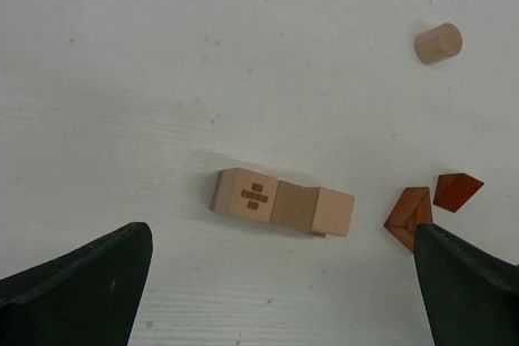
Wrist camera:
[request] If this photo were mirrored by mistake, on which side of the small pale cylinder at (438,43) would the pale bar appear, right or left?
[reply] Right
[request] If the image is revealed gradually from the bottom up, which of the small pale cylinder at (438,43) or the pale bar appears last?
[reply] The small pale cylinder
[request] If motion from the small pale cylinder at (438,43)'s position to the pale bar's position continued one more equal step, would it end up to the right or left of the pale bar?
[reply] Left
